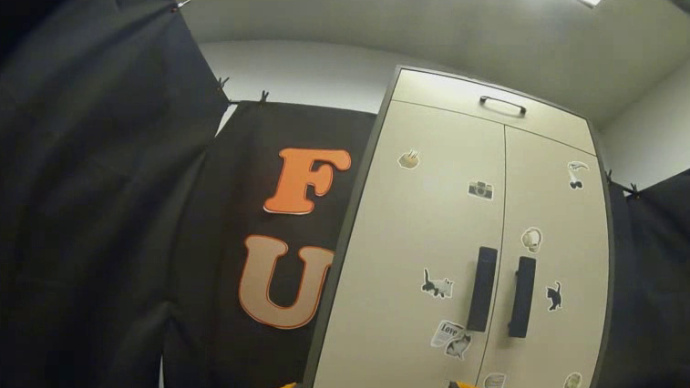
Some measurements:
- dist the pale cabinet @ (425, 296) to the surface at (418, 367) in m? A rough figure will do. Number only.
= 0.13
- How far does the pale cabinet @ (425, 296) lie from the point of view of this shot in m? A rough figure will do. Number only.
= 0.40
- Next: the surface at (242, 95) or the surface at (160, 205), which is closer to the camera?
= surface at (160, 205)
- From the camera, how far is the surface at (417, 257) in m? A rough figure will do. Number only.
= 0.44
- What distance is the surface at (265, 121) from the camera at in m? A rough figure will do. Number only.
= 1.16
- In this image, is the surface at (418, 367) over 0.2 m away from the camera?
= Yes
